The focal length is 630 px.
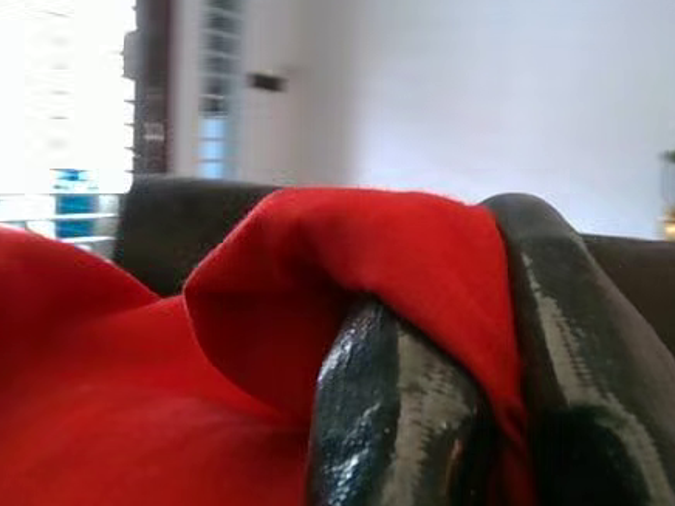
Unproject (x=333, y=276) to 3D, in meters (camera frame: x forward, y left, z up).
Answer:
(0.070, 0.000, -0.002)

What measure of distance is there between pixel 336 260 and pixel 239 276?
0.067ft

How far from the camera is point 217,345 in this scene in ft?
0.307

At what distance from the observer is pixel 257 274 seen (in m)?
0.080

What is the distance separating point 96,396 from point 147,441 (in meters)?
0.020

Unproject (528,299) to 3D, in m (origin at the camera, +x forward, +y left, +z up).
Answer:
(0.061, -0.019, -0.004)

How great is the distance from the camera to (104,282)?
130mm

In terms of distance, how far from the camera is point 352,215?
6.8 cm

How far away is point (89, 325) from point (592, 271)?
0.333ft

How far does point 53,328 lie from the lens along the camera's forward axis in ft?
0.419

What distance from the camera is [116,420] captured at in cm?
10.1

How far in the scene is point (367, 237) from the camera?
65 mm

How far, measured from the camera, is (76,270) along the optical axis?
0.412 feet

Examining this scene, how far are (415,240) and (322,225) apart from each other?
1.1 cm

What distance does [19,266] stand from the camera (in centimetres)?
11.7

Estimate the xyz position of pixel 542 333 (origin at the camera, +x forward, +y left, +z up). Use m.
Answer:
(0.058, -0.019, -0.008)

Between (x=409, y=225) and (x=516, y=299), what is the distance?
1.3cm
